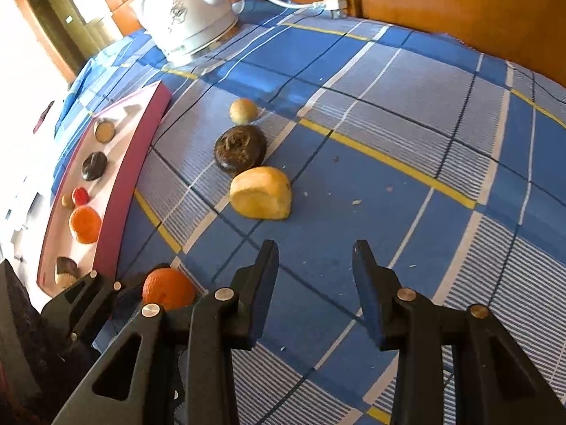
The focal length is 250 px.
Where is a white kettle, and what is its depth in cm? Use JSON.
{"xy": [185, 11], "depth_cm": 27.4}
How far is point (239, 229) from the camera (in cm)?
18.0
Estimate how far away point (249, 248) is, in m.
0.171
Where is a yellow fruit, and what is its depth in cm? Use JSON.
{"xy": [259, 193], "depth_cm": 16.7}
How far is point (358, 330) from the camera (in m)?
0.132
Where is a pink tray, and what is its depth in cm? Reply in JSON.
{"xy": [133, 107], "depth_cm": 29.9}
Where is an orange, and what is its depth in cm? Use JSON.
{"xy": [167, 287], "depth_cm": 13.3}
